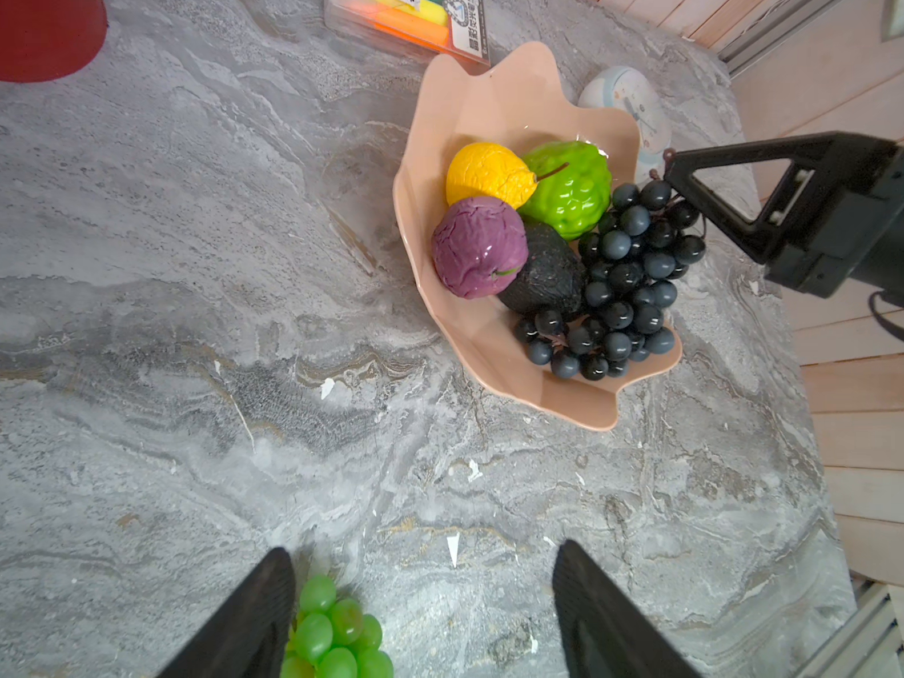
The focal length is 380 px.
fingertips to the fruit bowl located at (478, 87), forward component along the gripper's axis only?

25.3 centimeters

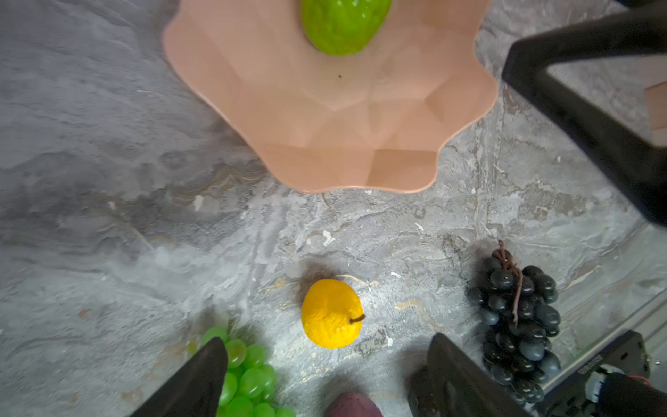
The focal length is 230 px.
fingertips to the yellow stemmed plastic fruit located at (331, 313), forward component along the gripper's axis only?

6.7 centimeters

